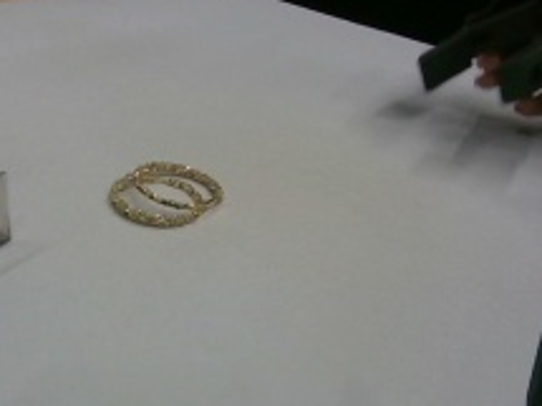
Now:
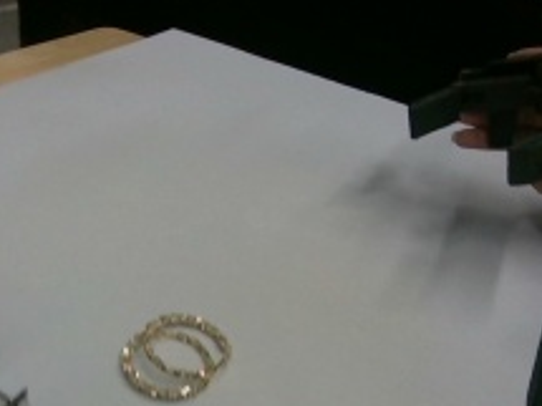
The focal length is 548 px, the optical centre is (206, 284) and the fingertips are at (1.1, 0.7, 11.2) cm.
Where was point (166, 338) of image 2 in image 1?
[157, 182]
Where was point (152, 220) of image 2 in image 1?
[152, 98]
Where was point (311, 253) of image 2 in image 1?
[313, 135]
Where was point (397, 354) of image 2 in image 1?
[398, 213]
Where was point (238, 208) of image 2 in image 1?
[240, 98]
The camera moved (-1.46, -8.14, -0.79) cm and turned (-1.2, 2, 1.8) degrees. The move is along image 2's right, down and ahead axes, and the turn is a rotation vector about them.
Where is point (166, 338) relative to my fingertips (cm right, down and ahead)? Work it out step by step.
Same point in image 1: (157, 182)
Lens distortion: small
With the camera's turn undone = (157, 182) rotated by (1.2, -2, -1.8) degrees = (134, 172)
Disparity in y = 172 - 338 = -166 px
Pixels from centre = 172 - 284 = -112 px
Depth = (focal length * move down - pixels from centre * move ahead) / disparity = (548 * (-8.14) - (-112) * (-0.79)) / (-166) = (-4460.72 - 88.48) / (-166) = -4549.2 / (-166) = 27.4 cm
Right of the camera = (x - centre x) * depth / focal length = (166 - 206) * 27.4 / 548 = -2.0 cm
Down from the camera = (y - centre y) * depth / focal length = (338 - 284) * 27.4 / 548 = 2.7 cm
Offset = (right, down, depth) - fingertips = (-2.0, 2.7, 27.4) - (1.1, 0.7, 11.2) = (-3.1, 2.0, 16.2) cm
Is that point where the fingertips would close? no
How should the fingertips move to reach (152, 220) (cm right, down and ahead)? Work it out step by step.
Same point in image 1: (152, 98)
Lens distortion: small
With the camera's turn undone = (152, 98) rotated by (1.2, -2, -1.8) degrees = (126, 86)
Disparity in y = 86 - 220 = -134 px
Pixels from centre = 86 - 284 = -198 px
Depth = (focal length * move down - pixels from centre * move ahead) / disparity = (548 * (-8.14) - (-198) * (-0.79)) / (-134) = (-4460.72 - 156.42) / (-134) = -4617.14 / (-134) = 34.5 cm
Right of the camera = (x - centre x) * depth / focal length = (152 - 206) * 34.5 / 548 = -3.4 cm
Down from the camera = (y - centre y) * depth / focal length = (220 - 284) * 34.5 / 548 = -4.0 cm
Offset = (right, down, depth) - fingertips = (-3.4, -4.0, 34.5) - (1.1, 0.7, 11.2) = (-4.5, -4.7, 23.3) cm
Is that point where the fingertips would close? no
